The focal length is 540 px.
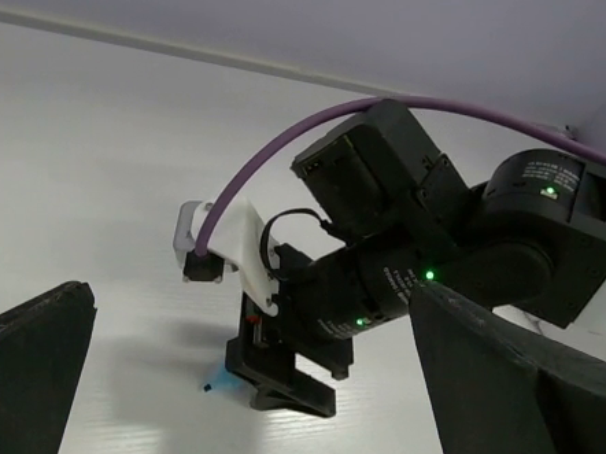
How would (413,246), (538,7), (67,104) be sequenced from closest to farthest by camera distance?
(413,246) → (67,104) → (538,7)

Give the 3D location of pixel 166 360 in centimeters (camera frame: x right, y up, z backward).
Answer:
(-11.0, -10.7, -42.5)

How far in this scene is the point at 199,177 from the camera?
54.7 centimetres

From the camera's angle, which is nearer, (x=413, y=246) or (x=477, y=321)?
(x=477, y=321)

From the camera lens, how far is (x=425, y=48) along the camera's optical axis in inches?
30.07

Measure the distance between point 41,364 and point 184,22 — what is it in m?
0.61

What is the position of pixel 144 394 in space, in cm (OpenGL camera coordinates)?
(-12.1, -12.8, -40.2)

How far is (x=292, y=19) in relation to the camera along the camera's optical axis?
0.68 meters

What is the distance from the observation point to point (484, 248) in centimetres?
26.9

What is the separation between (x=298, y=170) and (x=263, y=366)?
12.8 cm

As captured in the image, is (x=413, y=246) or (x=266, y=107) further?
(x=266, y=107)

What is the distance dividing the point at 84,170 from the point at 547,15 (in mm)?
647

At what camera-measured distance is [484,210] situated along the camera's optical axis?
0.884 ft

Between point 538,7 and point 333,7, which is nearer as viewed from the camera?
point 333,7

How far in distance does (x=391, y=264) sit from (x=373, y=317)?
0.139 feet

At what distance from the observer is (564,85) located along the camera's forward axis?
88.9cm

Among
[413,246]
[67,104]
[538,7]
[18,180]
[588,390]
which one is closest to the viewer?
[588,390]

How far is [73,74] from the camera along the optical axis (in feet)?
1.82

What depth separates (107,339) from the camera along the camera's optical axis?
413 mm

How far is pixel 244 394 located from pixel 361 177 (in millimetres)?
233

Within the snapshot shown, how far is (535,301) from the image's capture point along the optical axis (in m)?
0.28

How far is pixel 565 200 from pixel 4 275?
39.0 centimetres

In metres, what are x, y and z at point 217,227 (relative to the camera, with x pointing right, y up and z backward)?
(-0.051, 0.000, -0.316)
